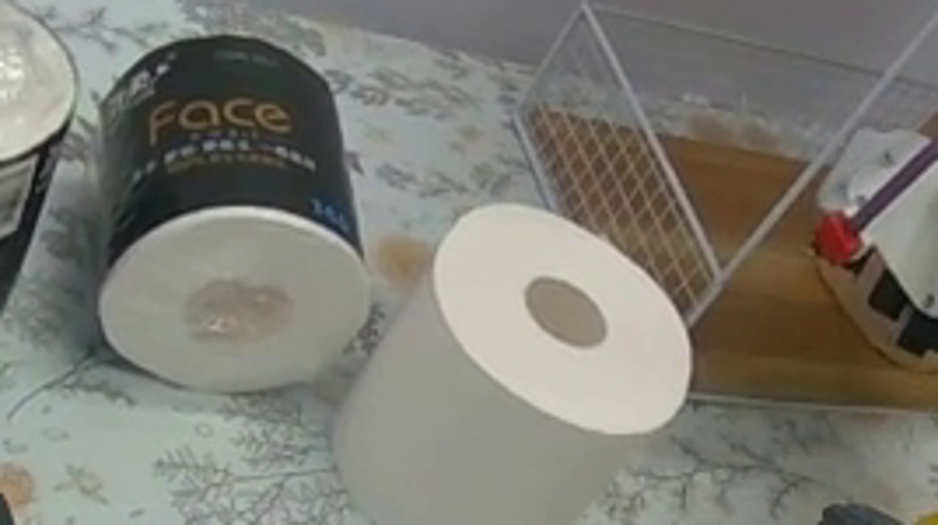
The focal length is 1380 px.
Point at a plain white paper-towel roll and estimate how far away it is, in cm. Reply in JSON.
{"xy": [533, 358], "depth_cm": 49.2}
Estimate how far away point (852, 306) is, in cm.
76.3
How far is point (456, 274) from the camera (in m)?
0.503
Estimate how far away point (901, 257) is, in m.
0.570
